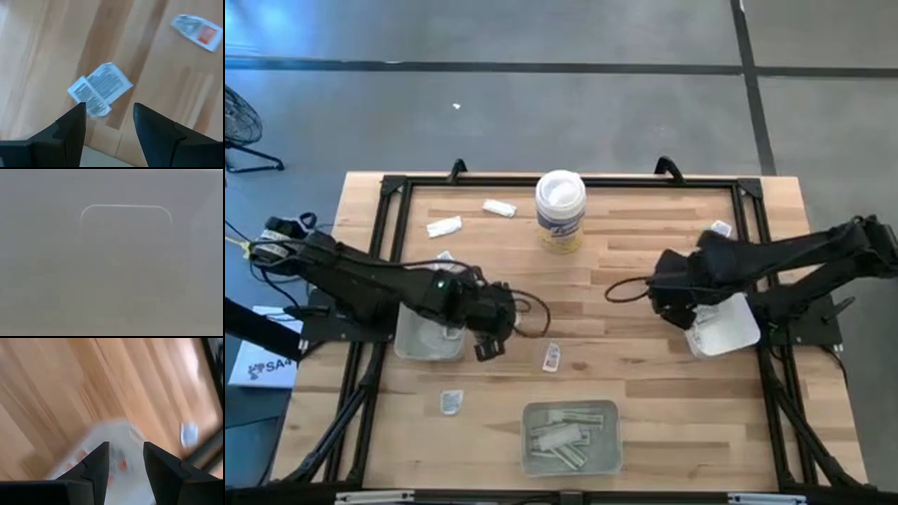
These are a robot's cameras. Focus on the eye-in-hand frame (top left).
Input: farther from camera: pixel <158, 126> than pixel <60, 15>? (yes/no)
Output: No
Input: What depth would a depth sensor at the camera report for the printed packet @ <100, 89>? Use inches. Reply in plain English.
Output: Close to 8 inches.
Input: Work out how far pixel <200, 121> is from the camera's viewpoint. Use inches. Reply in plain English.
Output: It's about 8 inches away.
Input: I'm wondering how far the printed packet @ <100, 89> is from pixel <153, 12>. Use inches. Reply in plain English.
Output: Somewhere around 5 inches.
